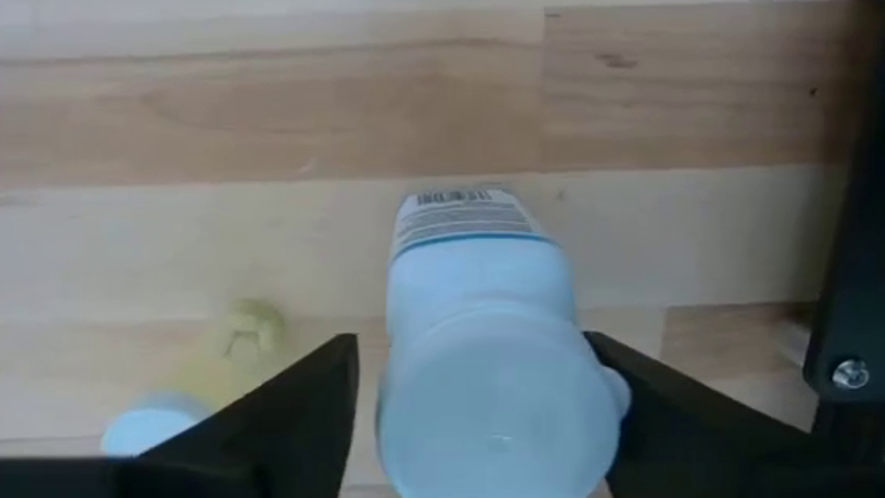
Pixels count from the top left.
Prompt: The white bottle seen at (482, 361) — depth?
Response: 7 cm

